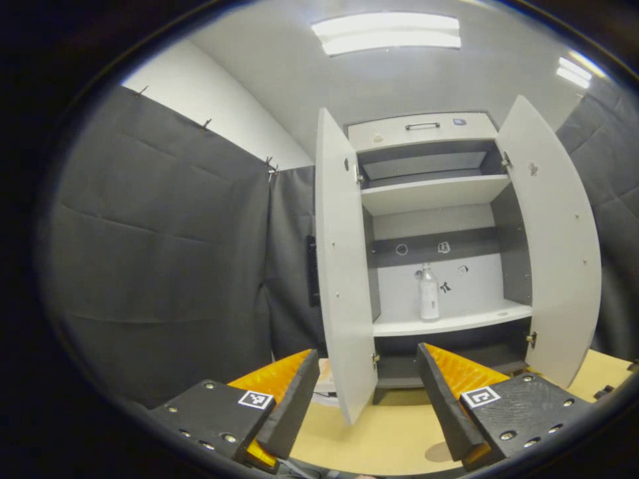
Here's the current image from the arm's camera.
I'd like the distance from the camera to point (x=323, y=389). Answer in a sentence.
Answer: From the look of it, point (x=323, y=389) is 59.3 centimeters from the camera.
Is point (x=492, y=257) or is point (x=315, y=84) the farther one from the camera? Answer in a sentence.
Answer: In this photo, of point (x=492, y=257) and point (x=315, y=84), the more distant one is point (x=315, y=84).
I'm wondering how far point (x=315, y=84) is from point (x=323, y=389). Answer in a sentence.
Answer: The direct distance between point (x=323, y=389) and point (x=315, y=84) works out to 282.8 centimeters.
